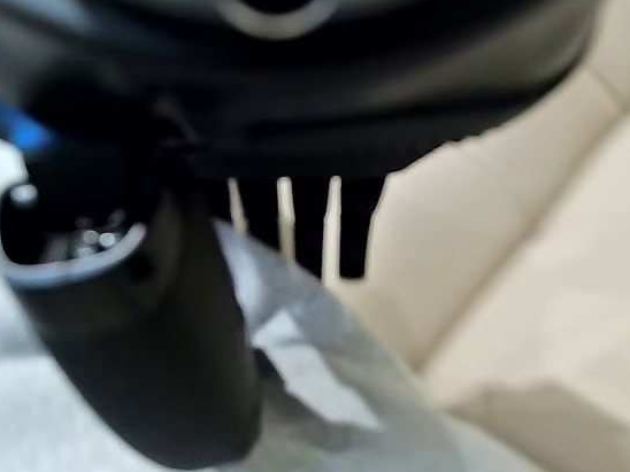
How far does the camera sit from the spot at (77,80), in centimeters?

4.6

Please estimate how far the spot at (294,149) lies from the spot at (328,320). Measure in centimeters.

7.9

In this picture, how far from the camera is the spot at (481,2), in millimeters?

44

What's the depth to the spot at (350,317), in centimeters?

12.9

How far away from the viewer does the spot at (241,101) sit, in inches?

2.0

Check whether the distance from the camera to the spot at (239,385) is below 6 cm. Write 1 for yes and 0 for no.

0

